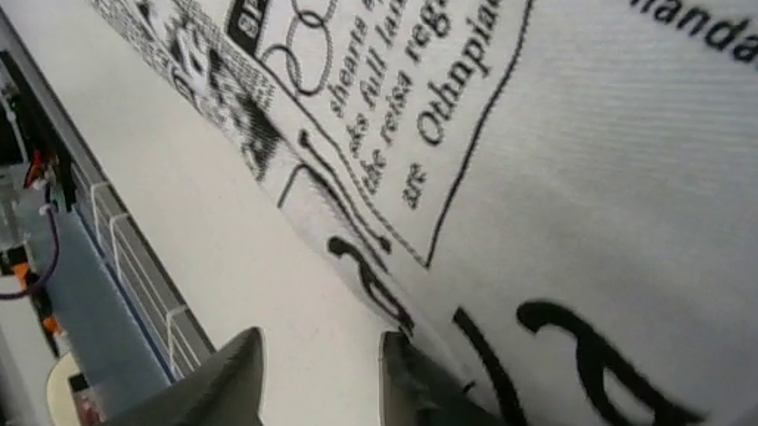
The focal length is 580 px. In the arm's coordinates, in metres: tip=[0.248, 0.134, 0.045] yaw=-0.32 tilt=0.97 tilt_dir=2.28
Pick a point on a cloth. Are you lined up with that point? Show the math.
Cloth: pixel (537, 131)
Spot straight below the gripper: (341, 337)
Error right in the image: about 0.054 m
Error up in the image: about 0.063 m
Image right, in the arm's axes = (cos(yaw), sin(yaw)) = (cos(-0.32), sin(-0.32)) = (0.949, -0.315)
Image up, in the arm's axes = (-sin(yaw), cos(yaw)) = (0.315, 0.949)
Move = error right * image right + error up * image up = 0.054 * (0.949, -0.315) + 0.063 * (0.315, 0.949) = (0.071, 0.043) m
New position = tip + move = (0.248, 0.134) + (0.071, 0.043) = (0.319, 0.177) m
Length of the move = sqrt(0.071^2 + 0.043^2) = 0.083 m
Lined up (within 0.02 m)? 0.083 >= 0.02, so no
